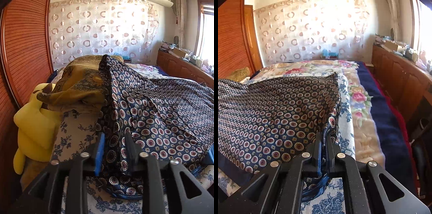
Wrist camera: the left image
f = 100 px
How far away from the viewer does the navy patterned cloth at column 173, row 115 sit (inches)? Leave out the unit.

8.3

am i right that the spot at pixel column 125, row 170 is further from camera than the spot at pixel column 136, row 86
Write 1 for yes and 0 for no.

0

Which of these two is further from the camera: the bed at column 76, row 129, the spot at pixel column 159, row 54?

spot at pixel column 159, row 54

